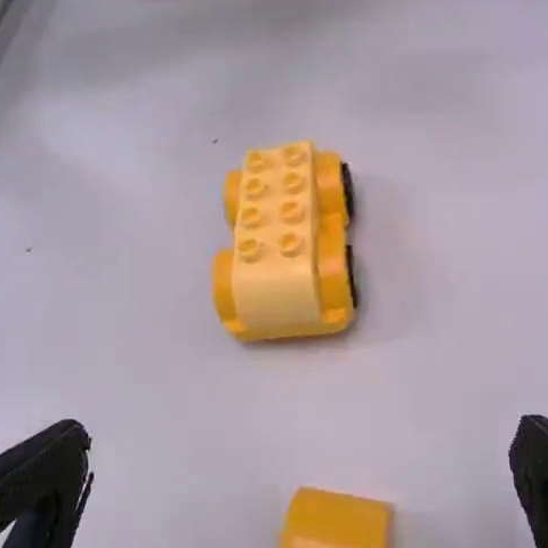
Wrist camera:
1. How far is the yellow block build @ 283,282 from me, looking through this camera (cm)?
Approx. 16.8 centimeters
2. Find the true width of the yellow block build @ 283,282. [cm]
Approx. 4.5 centimeters
